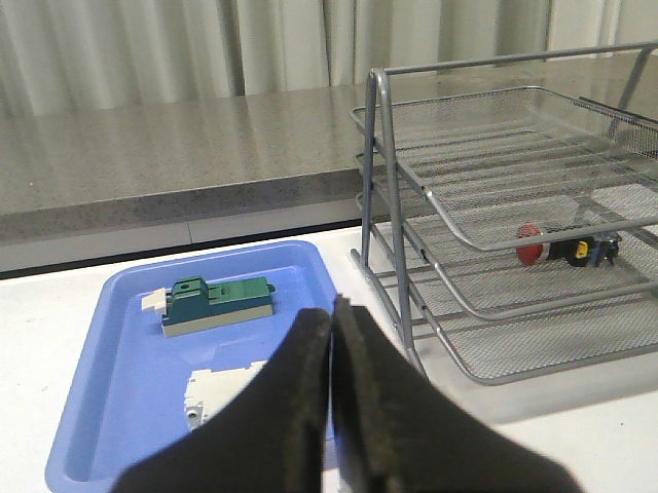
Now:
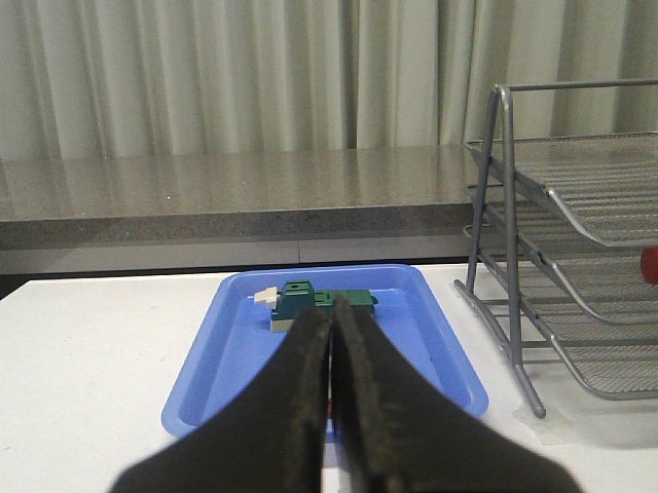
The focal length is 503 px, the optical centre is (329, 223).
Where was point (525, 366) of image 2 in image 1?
[416, 344]
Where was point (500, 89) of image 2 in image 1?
[376, 74]
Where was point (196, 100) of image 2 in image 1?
[53, 48]
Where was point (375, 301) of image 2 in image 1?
[272, 289]
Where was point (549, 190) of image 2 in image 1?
[427, 192]
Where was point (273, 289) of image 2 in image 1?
[162, 291]
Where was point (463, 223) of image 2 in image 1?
[355, 188]
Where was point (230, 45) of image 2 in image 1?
out of view
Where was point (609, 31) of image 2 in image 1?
out of view
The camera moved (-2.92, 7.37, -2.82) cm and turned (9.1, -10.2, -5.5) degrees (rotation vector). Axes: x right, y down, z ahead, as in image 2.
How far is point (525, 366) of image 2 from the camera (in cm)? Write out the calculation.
In image 1: (416, 344)
Lens distortion: small
Corrected for the turn = (416, 344) rotated by (-9.1, 10.2, 5.5) degrees = (502, 454)
Shift in y = 454 − 366 = 88 px
Pixels from centre = 454 − 223 = 231 px
Depth = (focal length × move down − pixels from centre × move ahead) / shift = (503 × 7.37 − 231 × (-2.82)) / 88 = (3707.11 − (-651.42)) / 88 = 4358.53 / 88 = 49.5 cm
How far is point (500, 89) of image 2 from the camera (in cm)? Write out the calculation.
In image 1: (376, 74)
Lens distortion: small
Corrected for the turn = (376, 74) rotated by (-9.1, 10.2, 5.5) degrees = (476, 164)
Shift in y = 164 − 89 = 75 px
Pixels from centre = 164 − 223 = -59 px
Depth = (focal length × move down − pixels from centre × move ahead) / shift = (503 × 7.37 − (-59) × (-2.82)) / 75 = (3707.11 − 166.38) / 75 = 3540.73 / 75 = 47.2 cm
